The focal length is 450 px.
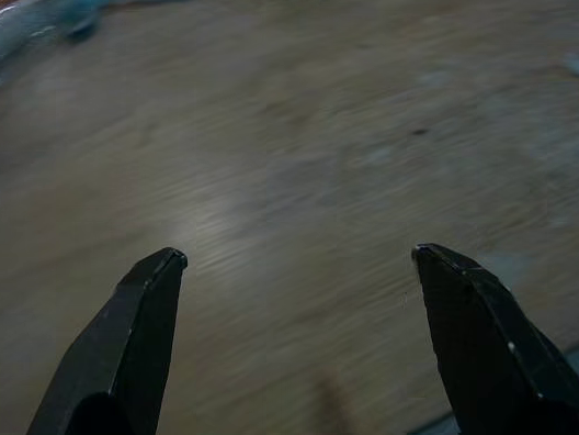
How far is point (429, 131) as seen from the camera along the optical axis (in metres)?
0.267

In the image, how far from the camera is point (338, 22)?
0.388 meters

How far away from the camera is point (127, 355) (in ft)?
0.230

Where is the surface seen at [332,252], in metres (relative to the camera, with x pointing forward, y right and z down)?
(0.218, 0.021, 0.017)

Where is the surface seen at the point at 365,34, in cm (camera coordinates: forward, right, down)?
(36.2, 6.2, -14.9)

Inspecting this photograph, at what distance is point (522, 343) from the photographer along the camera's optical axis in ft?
0.239

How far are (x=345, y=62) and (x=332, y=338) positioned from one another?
22.7cm

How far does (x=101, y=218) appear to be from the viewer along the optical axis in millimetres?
260

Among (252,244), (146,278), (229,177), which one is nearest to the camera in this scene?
(146,278)

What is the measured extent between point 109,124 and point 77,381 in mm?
301

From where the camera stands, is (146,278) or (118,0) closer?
(146,278)

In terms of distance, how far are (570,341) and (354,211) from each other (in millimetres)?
106

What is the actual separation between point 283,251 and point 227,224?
1.48 inches

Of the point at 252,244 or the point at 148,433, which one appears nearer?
the point at 148,433

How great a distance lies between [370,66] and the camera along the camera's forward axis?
32.7cm

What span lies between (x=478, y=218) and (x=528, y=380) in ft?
0.536

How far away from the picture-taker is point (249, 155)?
0.278 meters

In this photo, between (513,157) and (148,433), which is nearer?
(148,433)

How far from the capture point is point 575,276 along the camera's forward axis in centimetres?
19.2

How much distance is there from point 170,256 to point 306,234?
132mm

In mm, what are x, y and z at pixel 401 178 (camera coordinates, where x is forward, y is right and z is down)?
(244, 61, -21)

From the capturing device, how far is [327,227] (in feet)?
0.749

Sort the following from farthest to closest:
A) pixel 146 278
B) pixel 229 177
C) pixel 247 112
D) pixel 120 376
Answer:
pixel 247 112 → pixel 229 177 → pixel 146 278 → pixel 120 376
